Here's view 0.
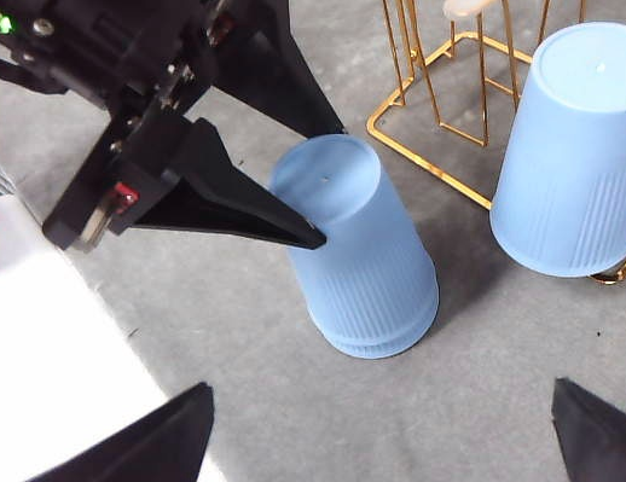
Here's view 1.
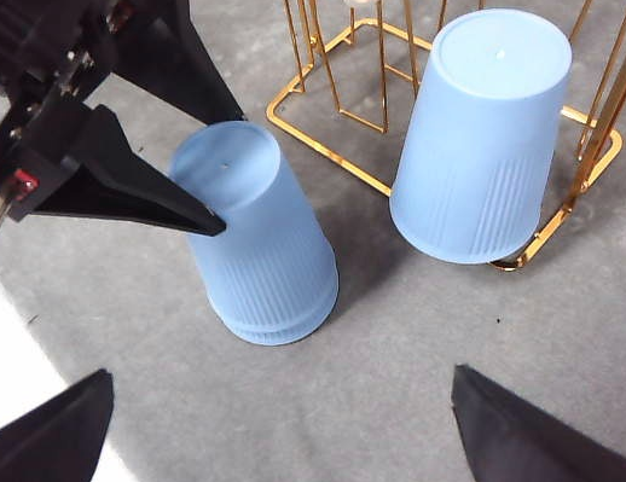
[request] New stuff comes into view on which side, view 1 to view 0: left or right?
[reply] left
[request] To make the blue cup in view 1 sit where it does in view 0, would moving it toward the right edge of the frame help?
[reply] yes
